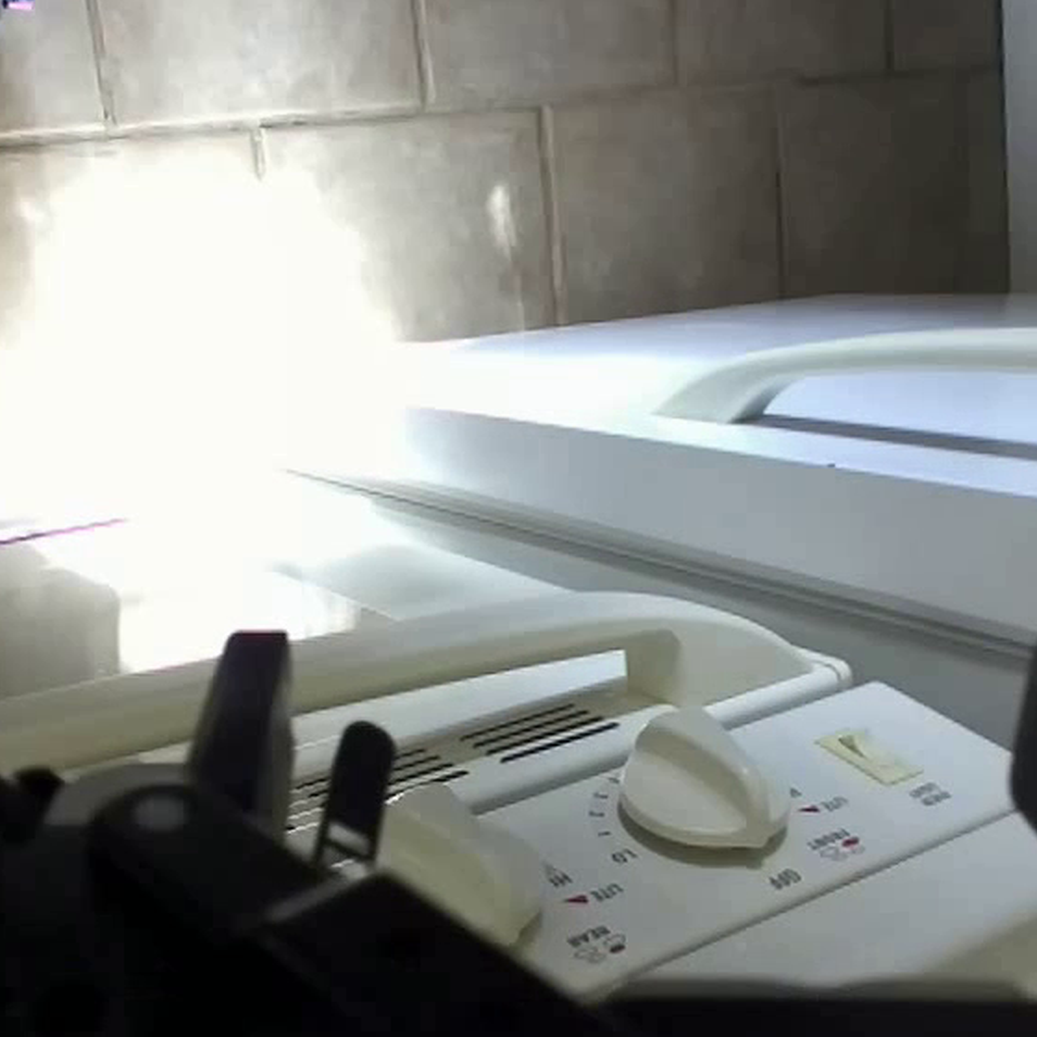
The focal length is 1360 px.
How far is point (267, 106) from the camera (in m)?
1.211
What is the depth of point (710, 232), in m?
1.495
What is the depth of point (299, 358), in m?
1.267
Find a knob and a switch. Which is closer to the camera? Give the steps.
Knob: at (699, 795), depth ≈ 39.6 cm
Switch: at (856, 749), depth ≈ 45.1 cm
Depths: 39.6 < 45.1
Answer: knob
